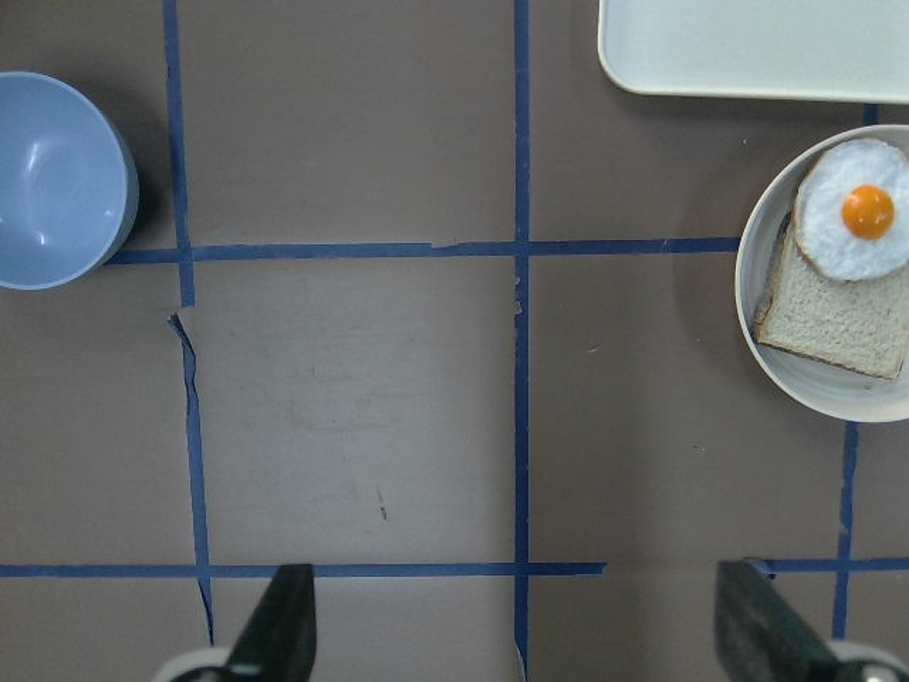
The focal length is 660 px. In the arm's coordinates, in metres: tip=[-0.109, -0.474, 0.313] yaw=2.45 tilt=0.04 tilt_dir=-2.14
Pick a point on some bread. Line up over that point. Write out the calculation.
Bread: pixel (850, 326)
Spot straight below the gripper: (481, 391)
Offset right in the picture: about 0.251 m
Offset up in the picture: about 0.045 m
Picture right, in the arm's axes = (cos(yaw), sin(yaw)) = (cos(2.45), sin(2.45)) = (-0.770, 0.638)
Picture up, in the arm's axes = (-sin(yaw), cos(yaw)) = (-0.638, -0.770)
Move = offset right * picture right + offset up * picture up = 0.251 * (-0.770, 0.638) + 0.045 * (-0.638, -0.770) = (-0.222, 0.125) m
Goal = tip + move = (-0.109, -0.474) + (-0.222, 0.125) = (-0.331, -0.349) m
Length of the move = sqrt((-0.222)^2 + 0.125^2) = 0.255 m
Lined up to begin with (within 0.02 m)? 0.255 >= 0.02, so no
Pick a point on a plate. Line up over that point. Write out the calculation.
Plate: pixel (834, 391)
Spot straight below the gripper: (481, 391)
Offset right in the picture: about 0.249 m
Offset up in the picture: about -0.003 m
Picture right, in the arm's axes = (cos(yaw), sin(yaw)) = (cos(2.45), sin(2.45)) = (-0.770, 0.638)
Picture up, in the arm's axes = (-sin(yaw), cos(yaw)) = (-0.638, -0.770)
Move = offset right * picture right + offset up * picture up = 0.249 * (-0.770, 0.638) + (-0.003) * (-0.638, -0.770) = (-0.190, 0.161) m
Goal = tip + move = (-0.109, -0.474) + (-0.190, 0.161) = (-0.299, -0.313) m
Length of the move = sqrt((-0.190)^2 + 0.161^2) = 0.249 m
Lined up to begin with (within 0.02 m)? 0.249 >= 0.02, so no
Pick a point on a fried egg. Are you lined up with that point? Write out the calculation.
Fried egg: pixel (854, 195)
Spot straight below the gripper: (481, 391)
Offset right in the picture: about 0.244 m
Offset up in the picture: about 0.130 m
Picture right, in the arm's axes = (cos(yaw), sin(yaw)) = (cos(2.45), sin(2.45)) = (-0.770, 0.638)
Picture up, in the arm's axes = (-sin(yaw), cos(yaw)) = (-0.638, -0.770)
Move = offset right * picture right + offset up * picture up = 0.244 * (-0.770, 0.638) + 0.130 * (-0.638, -0.770) = (-0.271, 0.056) m
Goal = tip + move = (-0.109, -0.474) + (-0.271, 0.056) = (-0.380, -0.418) m
Length of the move = sqrt((-0.271)^2 + 0.056^2) = 0.277 m
Lined up (within 0.02 m)? 0.277 >= 0.02, so no
